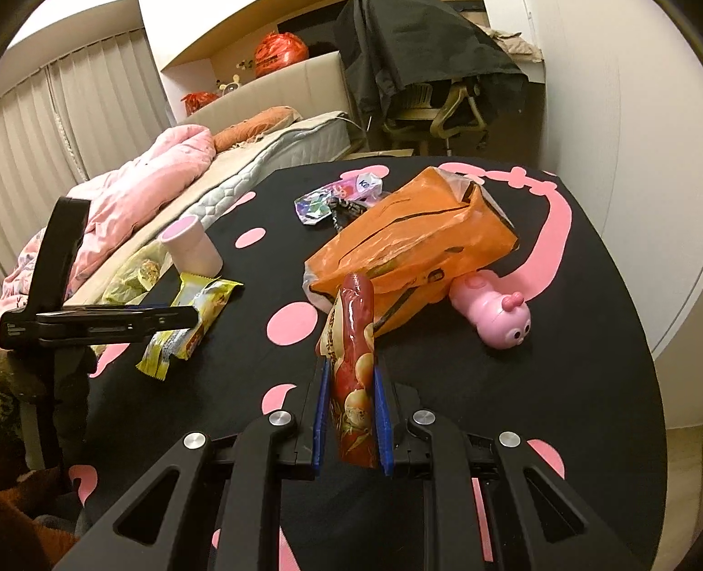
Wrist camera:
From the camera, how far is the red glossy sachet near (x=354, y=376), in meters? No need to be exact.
about 0.11 m
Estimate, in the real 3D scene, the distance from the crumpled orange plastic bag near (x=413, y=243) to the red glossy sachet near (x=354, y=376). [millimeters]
about 95 mm
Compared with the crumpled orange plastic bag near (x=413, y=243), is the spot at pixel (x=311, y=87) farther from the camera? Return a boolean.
true
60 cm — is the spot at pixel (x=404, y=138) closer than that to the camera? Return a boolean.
false
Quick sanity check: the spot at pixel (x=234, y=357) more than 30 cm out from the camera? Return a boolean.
false
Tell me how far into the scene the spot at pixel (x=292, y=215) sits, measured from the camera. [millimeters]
about 356 mm
